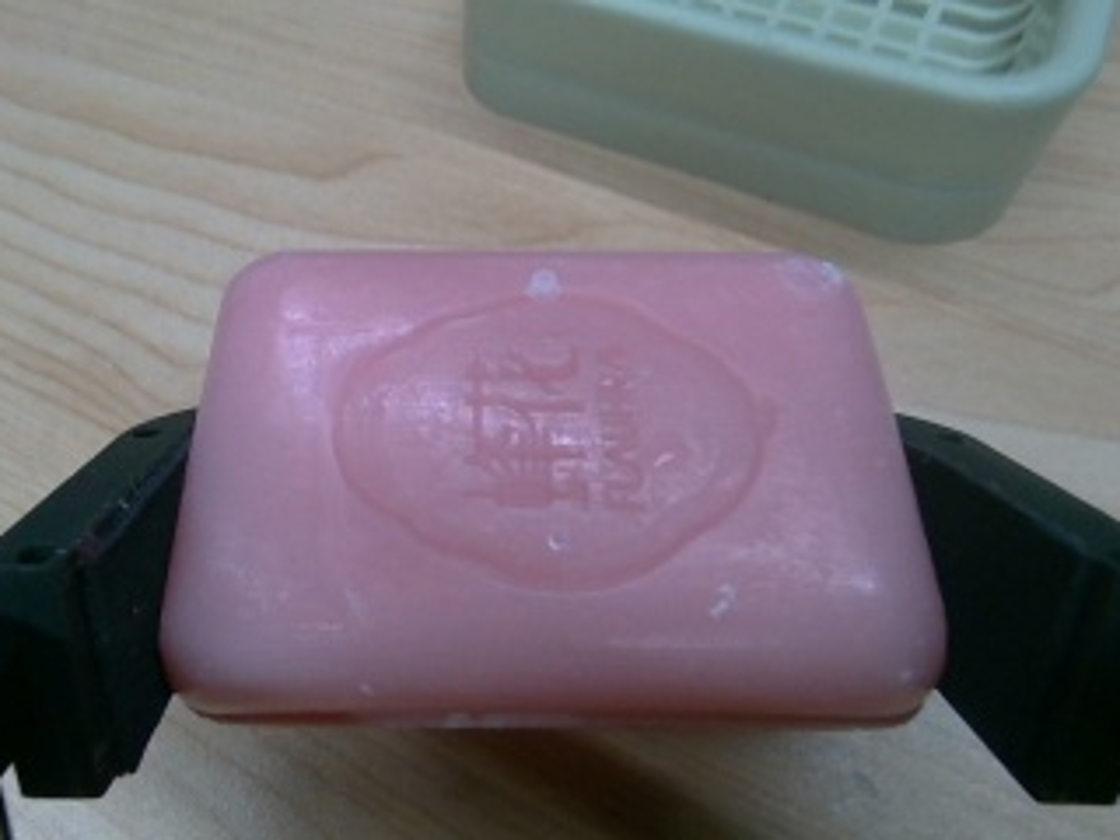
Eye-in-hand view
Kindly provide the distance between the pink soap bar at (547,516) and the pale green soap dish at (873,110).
It's about 11.2 cm.
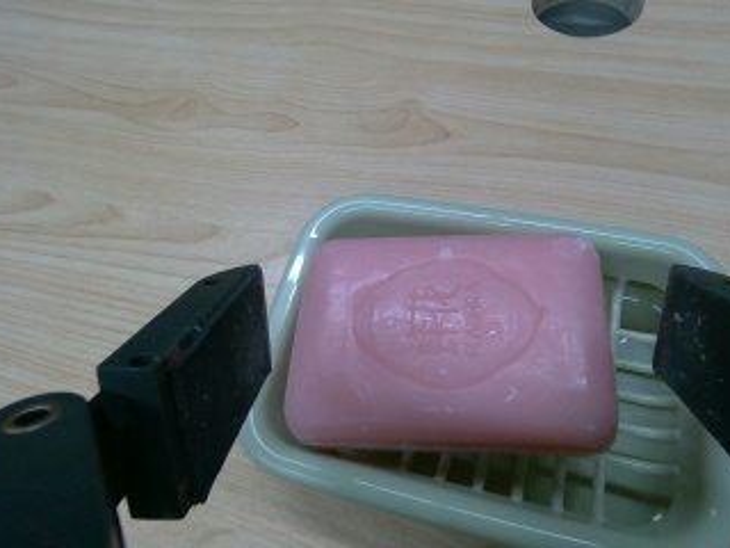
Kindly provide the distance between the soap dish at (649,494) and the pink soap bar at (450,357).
It's about 5.8 cm.
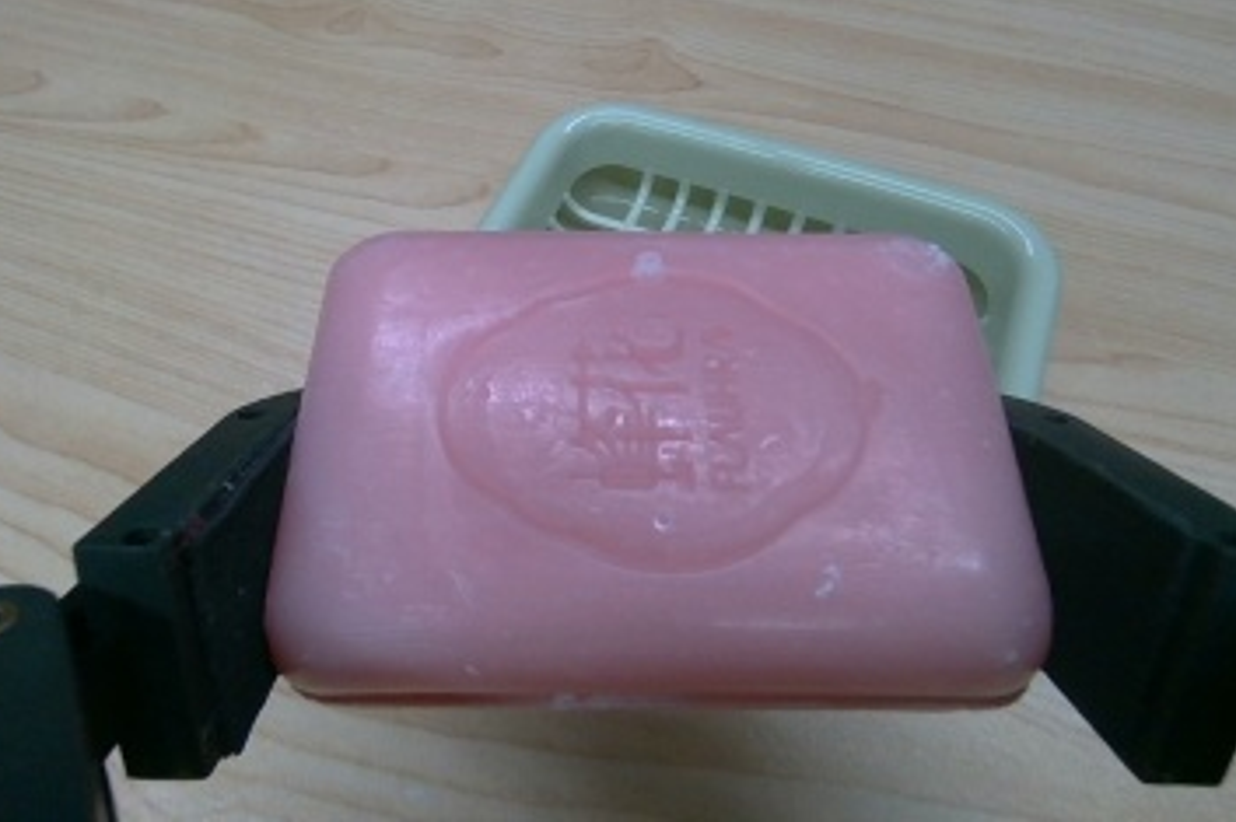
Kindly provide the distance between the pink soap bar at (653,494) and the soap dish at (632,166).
It's about 13.7 cm.
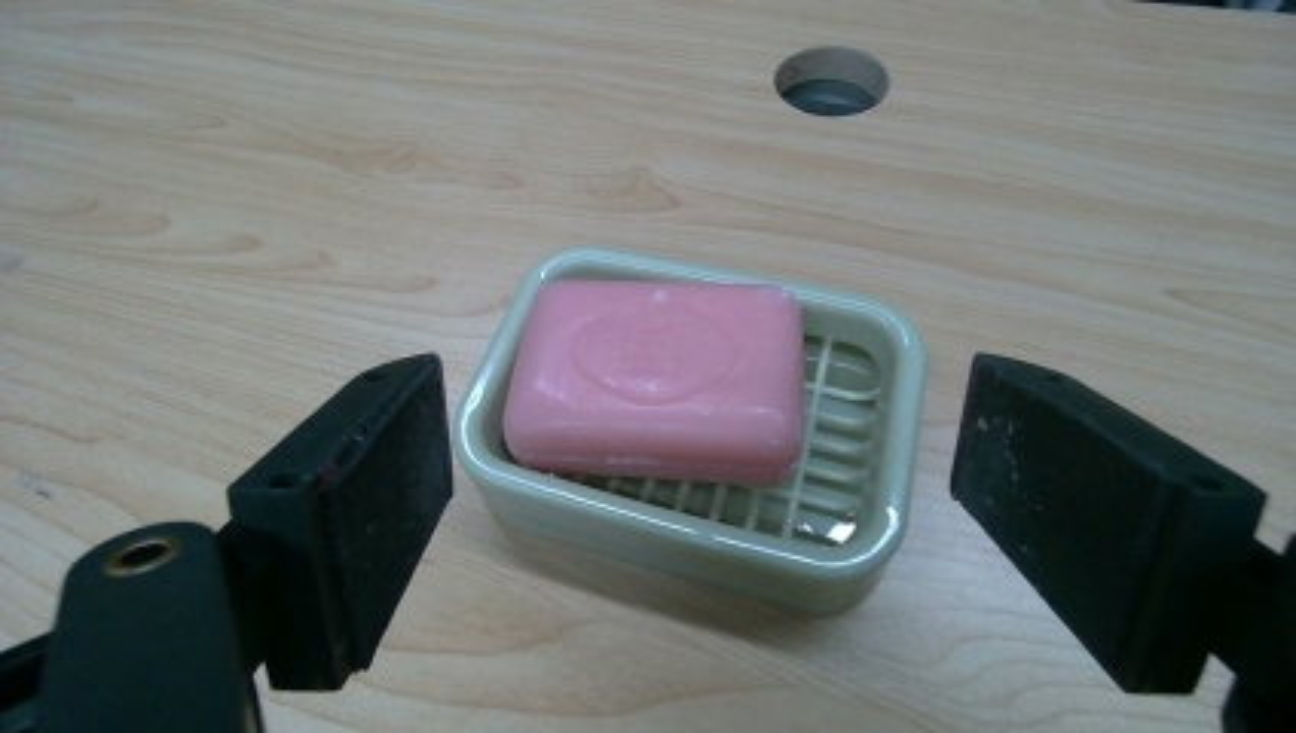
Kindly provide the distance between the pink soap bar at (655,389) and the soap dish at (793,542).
It's about 5.0 cm.
